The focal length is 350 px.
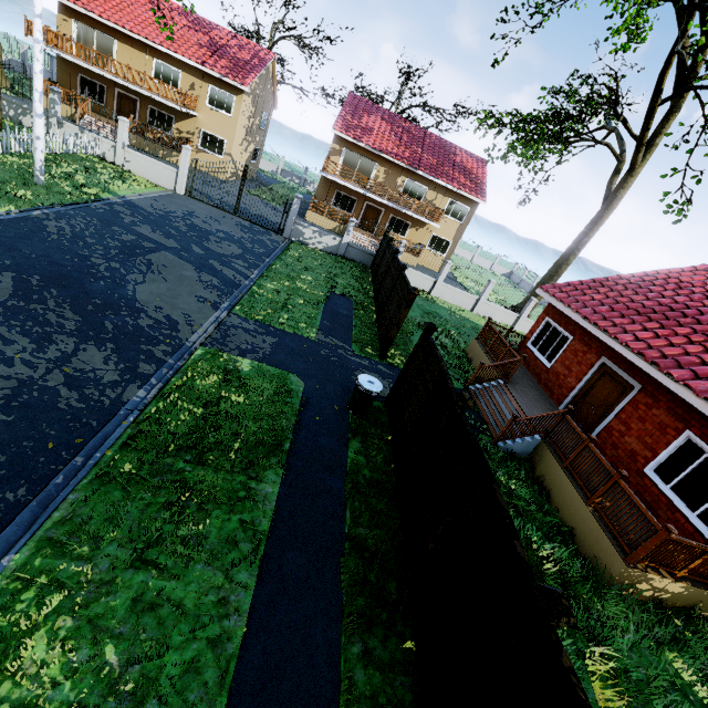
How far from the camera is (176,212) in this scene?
1697 centimetres

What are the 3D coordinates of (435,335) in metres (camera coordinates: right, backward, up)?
(3.73, -16.25, 0.84)

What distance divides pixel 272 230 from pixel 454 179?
1657 centimetres

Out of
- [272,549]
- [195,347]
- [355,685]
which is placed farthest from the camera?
[195,347]

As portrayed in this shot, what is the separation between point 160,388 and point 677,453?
1169 centimetres

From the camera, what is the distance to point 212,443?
646 cm

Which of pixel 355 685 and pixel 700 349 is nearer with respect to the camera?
pixel 355 685

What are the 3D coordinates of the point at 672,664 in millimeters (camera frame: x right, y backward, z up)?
(5285, -5883, -5157)

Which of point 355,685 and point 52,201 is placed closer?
point 355,685

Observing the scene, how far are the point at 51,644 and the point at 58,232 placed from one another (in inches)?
454

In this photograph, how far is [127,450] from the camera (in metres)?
5.76

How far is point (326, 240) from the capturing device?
21453 mm

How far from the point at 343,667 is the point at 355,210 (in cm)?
3030

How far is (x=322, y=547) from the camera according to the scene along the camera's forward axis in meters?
5.55

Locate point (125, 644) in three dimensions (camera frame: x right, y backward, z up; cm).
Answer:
(-245, -380, -311)

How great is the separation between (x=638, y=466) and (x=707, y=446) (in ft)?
5.18

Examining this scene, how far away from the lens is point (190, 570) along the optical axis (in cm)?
461

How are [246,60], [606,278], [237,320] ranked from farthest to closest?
[246,60], [606,278], [237,320]

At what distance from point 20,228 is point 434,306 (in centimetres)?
1758

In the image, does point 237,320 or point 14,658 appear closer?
point 14,658

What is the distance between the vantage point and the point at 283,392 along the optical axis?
8461mm

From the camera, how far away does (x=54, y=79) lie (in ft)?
118

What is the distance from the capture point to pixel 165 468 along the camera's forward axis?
571 centimetres
